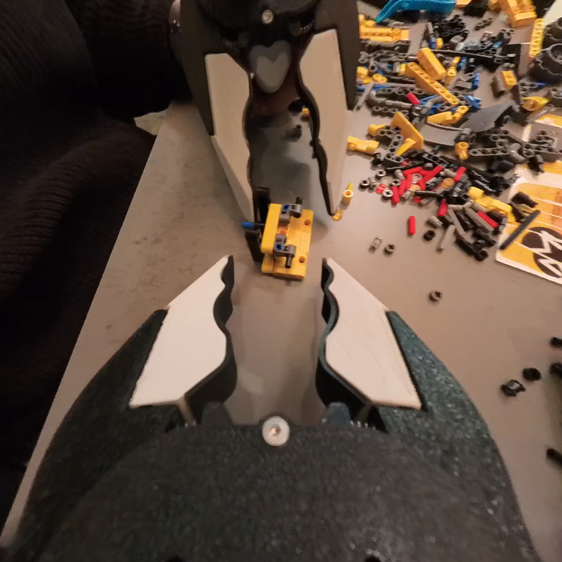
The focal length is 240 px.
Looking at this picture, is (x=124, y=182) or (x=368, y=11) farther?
(x=368, y=11)

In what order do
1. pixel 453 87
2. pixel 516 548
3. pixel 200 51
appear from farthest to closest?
pixel 453 87
pixel 200 51
pixel 516 548

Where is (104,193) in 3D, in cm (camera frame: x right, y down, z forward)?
(-15.1, -7.5, 20.2)

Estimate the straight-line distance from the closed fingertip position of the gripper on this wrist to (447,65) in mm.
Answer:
268

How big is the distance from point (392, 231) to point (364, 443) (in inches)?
6.60

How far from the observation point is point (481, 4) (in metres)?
0.27

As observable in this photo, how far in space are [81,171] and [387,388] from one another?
25.6cm

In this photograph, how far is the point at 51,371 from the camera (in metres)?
0.18

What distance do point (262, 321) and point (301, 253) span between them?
56 millimetres

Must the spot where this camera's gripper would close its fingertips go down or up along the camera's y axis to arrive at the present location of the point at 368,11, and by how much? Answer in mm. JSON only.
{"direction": "up", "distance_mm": 320}

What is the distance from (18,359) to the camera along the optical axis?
0.17 m

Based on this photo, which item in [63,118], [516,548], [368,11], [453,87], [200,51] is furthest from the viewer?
[368,11]

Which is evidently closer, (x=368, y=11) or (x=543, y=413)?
(x=543, y=413)

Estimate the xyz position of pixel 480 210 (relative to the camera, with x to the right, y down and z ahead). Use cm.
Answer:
(15.4, -5.4, 18.2)

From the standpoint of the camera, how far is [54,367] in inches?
7.24

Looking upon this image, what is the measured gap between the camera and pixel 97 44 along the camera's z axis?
0.23m

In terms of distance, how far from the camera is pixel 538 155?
19.3cm

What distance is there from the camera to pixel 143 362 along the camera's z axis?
0.234ft

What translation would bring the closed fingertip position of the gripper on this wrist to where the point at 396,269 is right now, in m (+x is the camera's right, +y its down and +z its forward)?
(0.085, 0.006, 0.020)

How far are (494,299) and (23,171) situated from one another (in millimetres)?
339

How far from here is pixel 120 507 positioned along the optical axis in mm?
41

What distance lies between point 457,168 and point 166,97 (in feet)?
0.99

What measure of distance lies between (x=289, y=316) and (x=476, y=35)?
0.38 m

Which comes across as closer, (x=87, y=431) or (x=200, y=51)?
(x=87, y=431)

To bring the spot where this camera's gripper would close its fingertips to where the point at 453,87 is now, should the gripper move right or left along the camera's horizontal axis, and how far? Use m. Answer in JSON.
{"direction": "right", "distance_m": 0.169}

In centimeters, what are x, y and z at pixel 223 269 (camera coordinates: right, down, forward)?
(-2.9, -0.6, 11.8)

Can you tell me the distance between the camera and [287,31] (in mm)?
137
